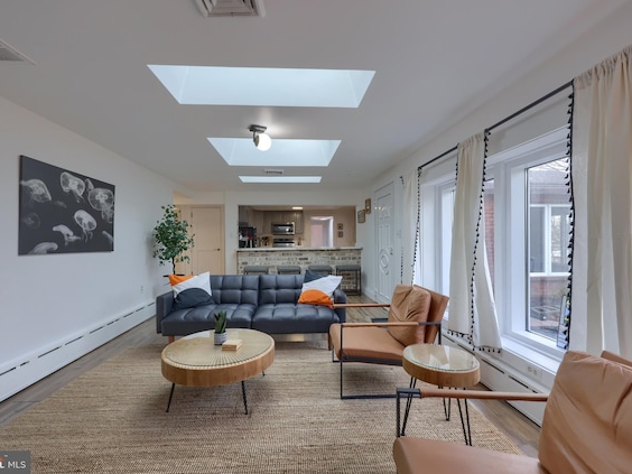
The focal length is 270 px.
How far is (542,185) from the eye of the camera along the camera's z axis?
2.26m

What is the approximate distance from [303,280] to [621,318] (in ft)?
10.0

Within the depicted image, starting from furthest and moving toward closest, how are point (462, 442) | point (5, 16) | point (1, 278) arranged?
point (1, 278) → point (462, 442) → point (5, 16)

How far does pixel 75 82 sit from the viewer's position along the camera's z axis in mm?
1969

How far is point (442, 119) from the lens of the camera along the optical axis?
107 inches

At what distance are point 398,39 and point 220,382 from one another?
2460 mm

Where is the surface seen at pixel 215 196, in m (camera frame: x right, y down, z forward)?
(-2.40, -0.96, 6.48)

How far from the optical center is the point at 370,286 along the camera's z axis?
6.00 meters

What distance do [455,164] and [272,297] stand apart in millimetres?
2742

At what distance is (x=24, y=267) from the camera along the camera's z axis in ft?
7.77

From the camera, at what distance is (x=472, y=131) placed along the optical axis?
2.57 metres

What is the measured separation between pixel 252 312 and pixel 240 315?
0.69 ft

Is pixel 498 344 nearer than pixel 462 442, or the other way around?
pixel 462 442

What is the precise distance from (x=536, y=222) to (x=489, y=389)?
1.47m

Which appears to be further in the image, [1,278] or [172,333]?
[172,333]

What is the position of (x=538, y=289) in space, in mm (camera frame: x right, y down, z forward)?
(1855, 441, 2326)

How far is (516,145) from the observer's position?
2.11 meters

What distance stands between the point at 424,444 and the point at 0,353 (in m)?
3.15

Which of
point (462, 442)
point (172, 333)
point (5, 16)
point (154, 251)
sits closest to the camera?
point (5, 16)

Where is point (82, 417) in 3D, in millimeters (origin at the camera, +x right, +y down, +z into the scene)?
(-1716, 1322, 1974)

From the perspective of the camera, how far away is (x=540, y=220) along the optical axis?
2291 mm

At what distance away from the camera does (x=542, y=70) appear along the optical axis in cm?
187

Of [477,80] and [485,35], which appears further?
[477,80]
